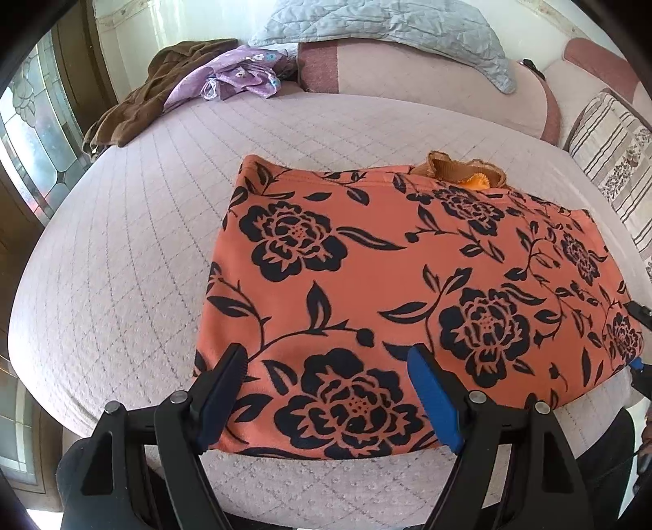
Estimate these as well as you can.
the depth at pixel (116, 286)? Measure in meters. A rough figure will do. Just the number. 0.19
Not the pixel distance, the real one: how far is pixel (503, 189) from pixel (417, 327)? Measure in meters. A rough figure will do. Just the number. 0.23
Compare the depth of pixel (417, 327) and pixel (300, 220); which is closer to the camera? pixel (417, 327)
